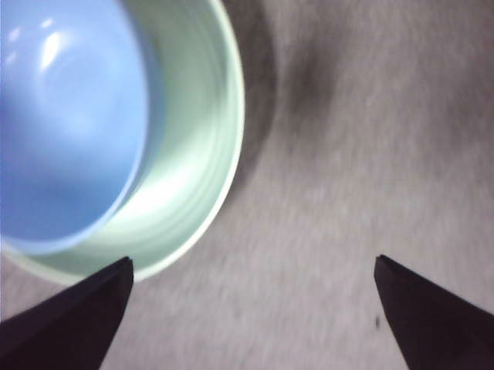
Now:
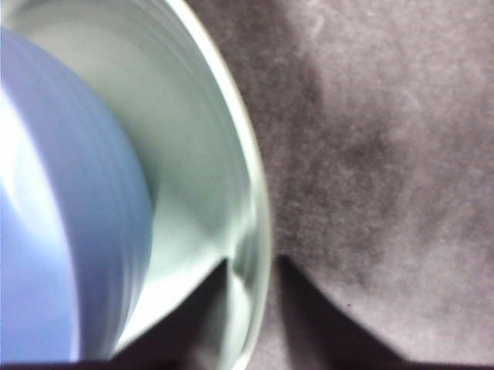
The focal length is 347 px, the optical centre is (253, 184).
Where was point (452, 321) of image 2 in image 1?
[346, 144]
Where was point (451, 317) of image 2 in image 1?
[345, 142]
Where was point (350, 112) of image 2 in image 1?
[280, 27]
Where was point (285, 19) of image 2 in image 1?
out of view
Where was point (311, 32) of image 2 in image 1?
out of view
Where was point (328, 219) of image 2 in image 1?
[273, 95]
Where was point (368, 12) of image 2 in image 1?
out of view
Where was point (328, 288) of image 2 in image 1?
[276, 141]
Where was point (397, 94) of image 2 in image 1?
[304, 14]
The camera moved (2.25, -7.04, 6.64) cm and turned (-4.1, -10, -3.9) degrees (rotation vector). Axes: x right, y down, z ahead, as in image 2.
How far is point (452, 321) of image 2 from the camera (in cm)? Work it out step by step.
Same point in image 1: (346, 144)
Lens distortion: small
Without the rotation = (346, 144) rotated by (4.1, 10, 3.9) degrees = (420, 124)
Disparity in y = 124 - 321 = -197 px
Pixels from centre = 124 - 184 = -60 px
Depth = (focal length * move down - pixels from centre * move ahead) / disparity = (347 * (-7.04) - (-60) * 6.64) / (-197) = (-2442.88 - (-398.4)) / (-197) = -2044.48 / (-197) = 10.4 cm
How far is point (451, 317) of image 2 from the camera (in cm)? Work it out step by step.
Same point in image 1: (345, 142)
Lens distortion: small
Without the rotation = (345, 142) rotated by (4.1, 10, 3.9) degrees = (419, 122)
Disparity in y = 122 - 317 = -195 px
Pixels from centre = 122 - 184 = -62 px
Depth = (focal length * move down - pixels from centre * move ahead) / disparity = (347 * (-7.04) - (-62) * 6.64) / (-195) = (-2442.88 - (-411.68)) / (-195) = -2031.2 / (-195) = 10.4 cm
